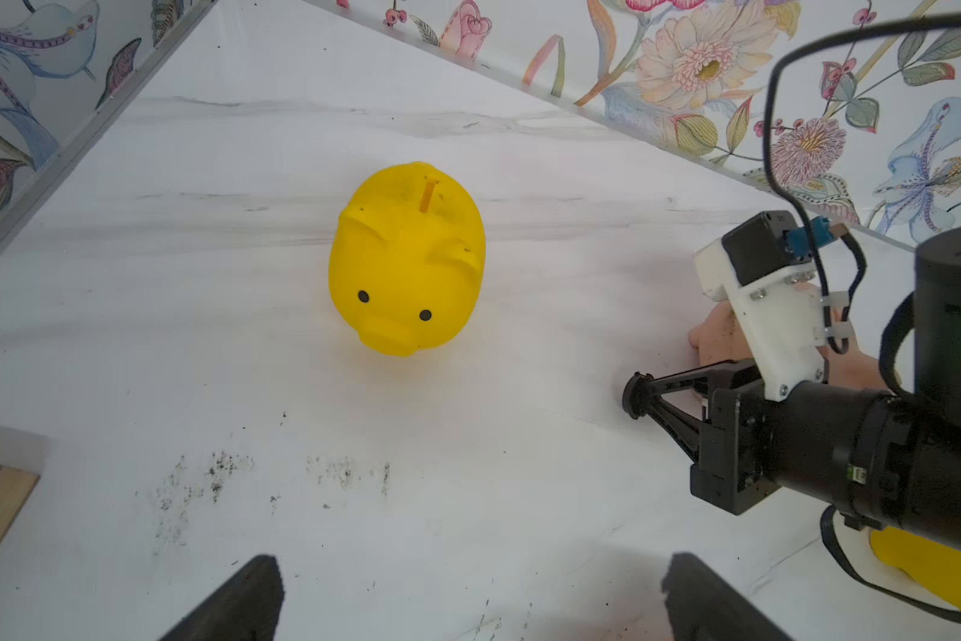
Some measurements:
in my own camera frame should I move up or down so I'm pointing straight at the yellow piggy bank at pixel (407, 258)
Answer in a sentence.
Move the hand up.

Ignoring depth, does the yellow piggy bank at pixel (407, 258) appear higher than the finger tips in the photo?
Yes.

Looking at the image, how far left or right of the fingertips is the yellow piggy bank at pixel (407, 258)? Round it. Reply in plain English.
4 centimeters left to line up with the yellow piggy bank at pixel (407, 258).

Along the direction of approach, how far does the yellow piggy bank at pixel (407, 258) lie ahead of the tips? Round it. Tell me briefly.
Still 15 centimeters.

